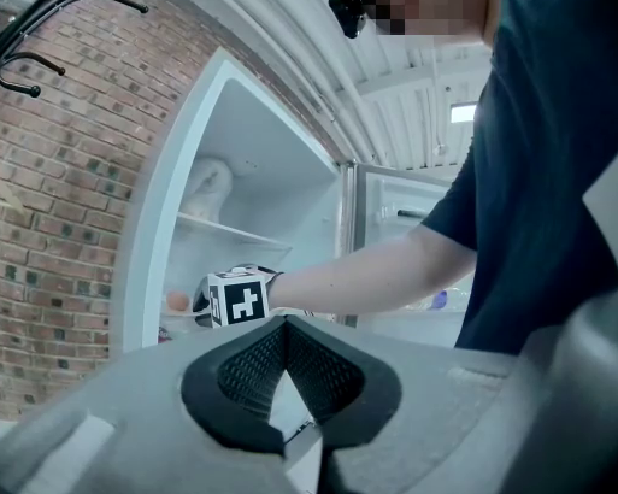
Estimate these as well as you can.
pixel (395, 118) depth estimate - 71.0 in.
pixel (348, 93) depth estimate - 46.2 in.
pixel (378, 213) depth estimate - 18.8 in.
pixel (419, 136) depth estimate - 80.5 in.
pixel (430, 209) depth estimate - 19.2 in.
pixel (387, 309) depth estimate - 10.3 in.
